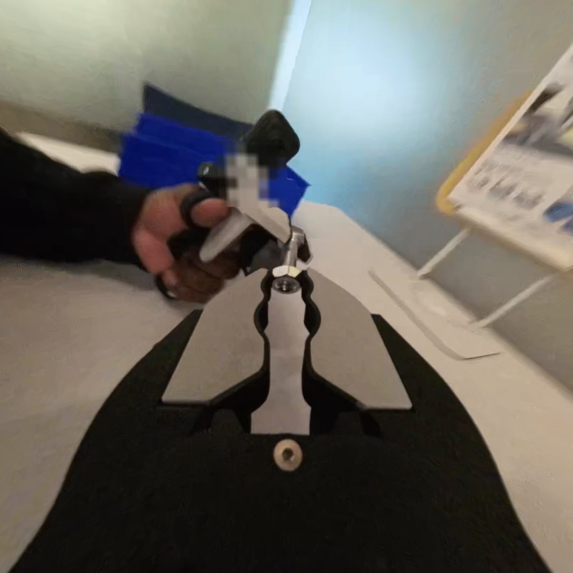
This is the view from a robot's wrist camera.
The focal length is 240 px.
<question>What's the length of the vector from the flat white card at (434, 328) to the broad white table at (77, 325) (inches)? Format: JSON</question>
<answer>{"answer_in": 17}</answer>
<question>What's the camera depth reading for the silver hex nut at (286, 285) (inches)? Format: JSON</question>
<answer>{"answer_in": 5}</answer>
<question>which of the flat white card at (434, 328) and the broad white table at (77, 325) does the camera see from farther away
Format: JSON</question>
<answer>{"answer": "flat white card"}</answer>
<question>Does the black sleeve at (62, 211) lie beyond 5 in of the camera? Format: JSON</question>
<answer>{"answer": true}</answer>
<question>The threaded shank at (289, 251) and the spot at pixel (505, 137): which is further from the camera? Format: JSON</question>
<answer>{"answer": "spot at pixel (505, 137)"}</answer>
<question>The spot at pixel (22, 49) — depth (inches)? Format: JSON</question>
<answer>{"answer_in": 31}</answer>
